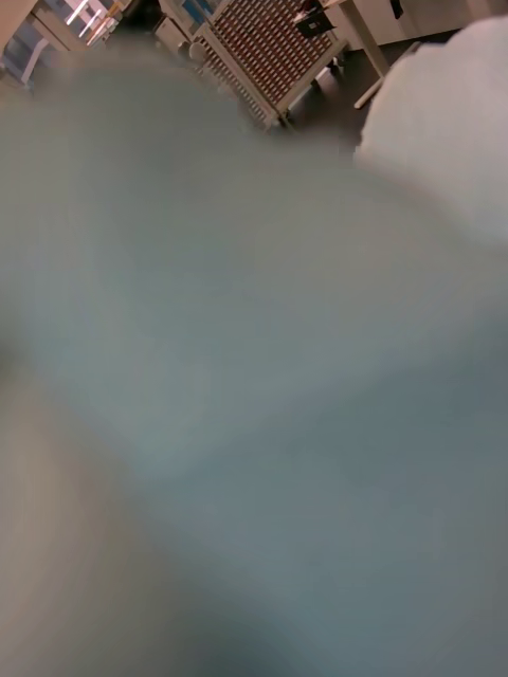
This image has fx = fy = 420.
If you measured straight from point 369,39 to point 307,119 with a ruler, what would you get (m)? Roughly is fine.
Roughly 0.7 m.

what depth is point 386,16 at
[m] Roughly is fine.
Roughly 3.1 m.

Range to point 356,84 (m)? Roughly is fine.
Roughly 3.3 m.

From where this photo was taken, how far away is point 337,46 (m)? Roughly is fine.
Roughly 3.8 m.

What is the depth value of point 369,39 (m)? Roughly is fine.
Roughly 3.3 m.

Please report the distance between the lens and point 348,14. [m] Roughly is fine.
Roughly 3.2 m.

